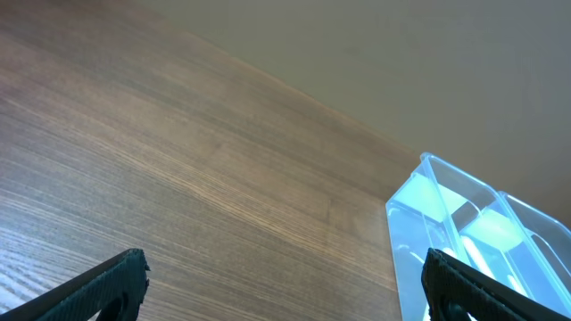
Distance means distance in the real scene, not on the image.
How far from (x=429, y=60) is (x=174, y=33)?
1.568ft

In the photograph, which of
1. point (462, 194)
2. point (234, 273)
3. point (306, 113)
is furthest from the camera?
point (306, 113)

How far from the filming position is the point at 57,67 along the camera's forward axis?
34.4 centimetres

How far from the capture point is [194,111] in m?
0.399

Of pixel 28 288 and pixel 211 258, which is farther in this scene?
pixel 211 258

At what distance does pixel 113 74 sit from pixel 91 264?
0.879 ft

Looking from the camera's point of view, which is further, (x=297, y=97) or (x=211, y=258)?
(x=297, y=97)

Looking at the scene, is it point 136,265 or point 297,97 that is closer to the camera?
point 136,265

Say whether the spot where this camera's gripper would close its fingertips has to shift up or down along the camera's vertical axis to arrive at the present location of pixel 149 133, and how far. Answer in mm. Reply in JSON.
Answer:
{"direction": "up", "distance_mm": 66}

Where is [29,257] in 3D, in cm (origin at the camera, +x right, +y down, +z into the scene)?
(-17.8, 6.7, 19.9)

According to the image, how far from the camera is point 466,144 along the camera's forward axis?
0.612 metres

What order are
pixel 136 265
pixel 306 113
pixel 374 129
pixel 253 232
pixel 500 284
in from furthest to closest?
1. pixel 374 129
2. pixel 306 113
3. pixel 253 232
4. pixel 136 265
5. pixel 500 284

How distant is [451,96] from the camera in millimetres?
559

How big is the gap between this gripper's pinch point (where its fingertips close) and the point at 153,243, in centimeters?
18.9

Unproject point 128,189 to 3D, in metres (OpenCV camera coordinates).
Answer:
(-0.148, 0.026, 0.270)

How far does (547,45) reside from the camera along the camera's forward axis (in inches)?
18.81

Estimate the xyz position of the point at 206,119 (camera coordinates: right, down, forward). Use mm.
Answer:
(-109, -57, 399)

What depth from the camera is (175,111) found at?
1.252 ft

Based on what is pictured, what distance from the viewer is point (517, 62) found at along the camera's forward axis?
50.2cm

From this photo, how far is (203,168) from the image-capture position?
33.2 cm

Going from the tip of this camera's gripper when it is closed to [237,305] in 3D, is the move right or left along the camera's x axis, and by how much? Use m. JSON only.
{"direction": "left", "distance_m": 0.039}

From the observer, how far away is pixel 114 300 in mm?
79

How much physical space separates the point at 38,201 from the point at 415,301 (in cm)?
36.0

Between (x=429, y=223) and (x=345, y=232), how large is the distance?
0.321 feet

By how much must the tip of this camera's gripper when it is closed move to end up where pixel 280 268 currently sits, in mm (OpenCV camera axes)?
(-4, 71, 186)

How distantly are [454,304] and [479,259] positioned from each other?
43.9 centimetres

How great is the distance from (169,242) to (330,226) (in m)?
0.188
